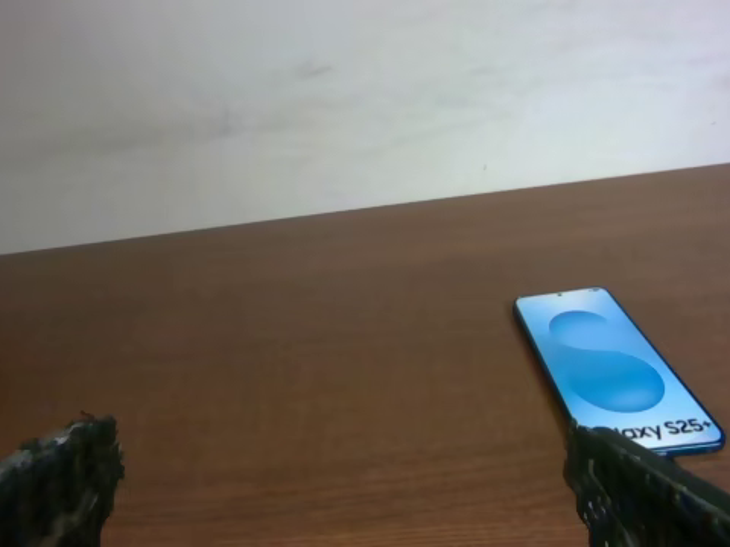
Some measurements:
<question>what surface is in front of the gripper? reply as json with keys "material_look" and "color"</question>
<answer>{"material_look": "wood", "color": "brown"}</answer>
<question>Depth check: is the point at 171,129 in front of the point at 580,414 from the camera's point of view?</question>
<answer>no</answer>
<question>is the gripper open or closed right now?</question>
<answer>open</answer>
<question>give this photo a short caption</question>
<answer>galaxy s25+ phone on a table</answer>
